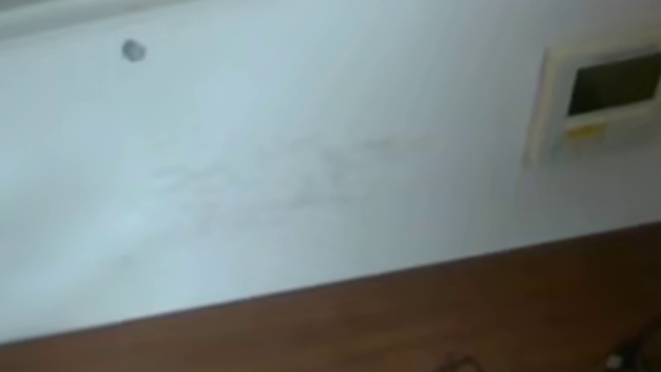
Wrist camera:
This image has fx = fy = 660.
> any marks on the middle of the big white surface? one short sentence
Yes, there are faint grey smudges on it.
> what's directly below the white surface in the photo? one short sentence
A brown, wood-coloured surface is directly below it.
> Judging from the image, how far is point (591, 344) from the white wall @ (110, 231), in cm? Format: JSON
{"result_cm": 49.5}
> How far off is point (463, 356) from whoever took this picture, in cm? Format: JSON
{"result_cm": 67.9}
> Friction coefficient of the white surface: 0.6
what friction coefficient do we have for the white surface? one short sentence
The white surface's friction coefficient is 0.6.
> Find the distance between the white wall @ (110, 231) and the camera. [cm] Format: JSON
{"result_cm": 63.5}
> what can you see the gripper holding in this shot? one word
Nothing
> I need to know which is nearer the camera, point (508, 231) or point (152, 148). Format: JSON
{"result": "point (152, 148)"}
